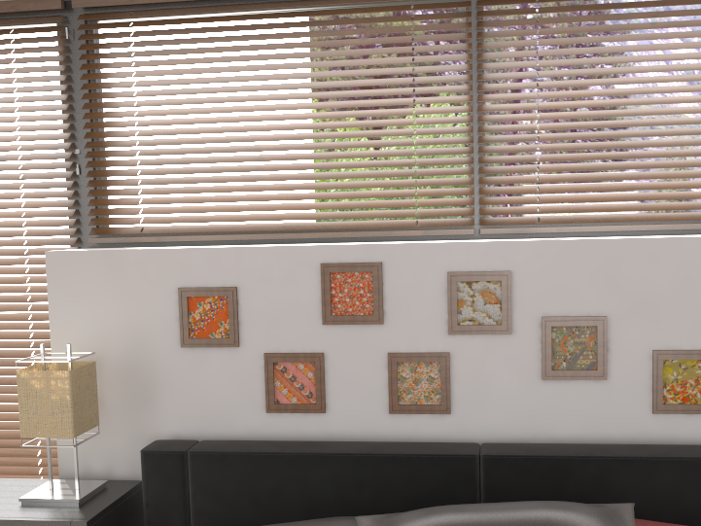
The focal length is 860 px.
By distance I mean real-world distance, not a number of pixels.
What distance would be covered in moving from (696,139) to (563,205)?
0.48m

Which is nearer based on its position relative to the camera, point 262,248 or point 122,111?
point 262,248

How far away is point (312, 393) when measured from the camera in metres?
2.83

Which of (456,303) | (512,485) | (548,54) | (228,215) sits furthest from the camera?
(228,215)

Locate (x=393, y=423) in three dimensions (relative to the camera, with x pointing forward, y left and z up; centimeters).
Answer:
(279, -14, -52)

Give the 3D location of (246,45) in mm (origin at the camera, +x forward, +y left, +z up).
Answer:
(3104, 367, 769)

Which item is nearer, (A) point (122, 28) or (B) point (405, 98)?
(B) point (405, 98)

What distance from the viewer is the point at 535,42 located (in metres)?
2.92

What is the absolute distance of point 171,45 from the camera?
3198mm

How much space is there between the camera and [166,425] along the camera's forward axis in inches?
115

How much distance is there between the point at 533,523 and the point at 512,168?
4.32 feet

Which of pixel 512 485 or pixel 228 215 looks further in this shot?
pixel 228 215

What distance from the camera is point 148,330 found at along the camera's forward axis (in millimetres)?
2913

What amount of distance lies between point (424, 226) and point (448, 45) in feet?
2.04

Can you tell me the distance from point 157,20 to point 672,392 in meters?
2.17

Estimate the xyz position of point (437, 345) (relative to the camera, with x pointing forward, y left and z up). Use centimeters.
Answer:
(275, -28, -27)

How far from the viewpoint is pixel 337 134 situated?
10.0 feet

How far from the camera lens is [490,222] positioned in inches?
117

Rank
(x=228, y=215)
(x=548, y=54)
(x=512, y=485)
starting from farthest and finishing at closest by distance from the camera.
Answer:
1. (x=228, y=215)
2. (x=548, y=54)
3. (x=512, y=485)

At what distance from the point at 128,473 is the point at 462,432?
3.78 feet

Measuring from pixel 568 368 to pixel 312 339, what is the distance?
83 centimetres

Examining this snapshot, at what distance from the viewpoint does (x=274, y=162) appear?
316cm

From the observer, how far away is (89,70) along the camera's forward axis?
3.24 metres
